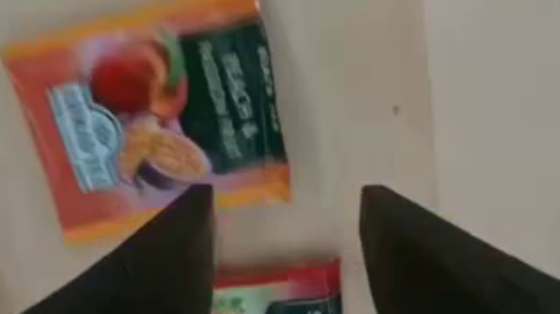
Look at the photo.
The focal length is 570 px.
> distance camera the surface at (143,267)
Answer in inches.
Maybe 2.8in.
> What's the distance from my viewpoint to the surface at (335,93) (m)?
I'd say 0.167m.
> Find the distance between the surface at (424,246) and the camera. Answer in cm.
The camera is 8.1cm from the surface at (424,246).
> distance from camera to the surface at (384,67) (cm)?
16.5cm or so.
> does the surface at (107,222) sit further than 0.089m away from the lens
yes
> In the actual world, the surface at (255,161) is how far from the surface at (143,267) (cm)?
10.0cm
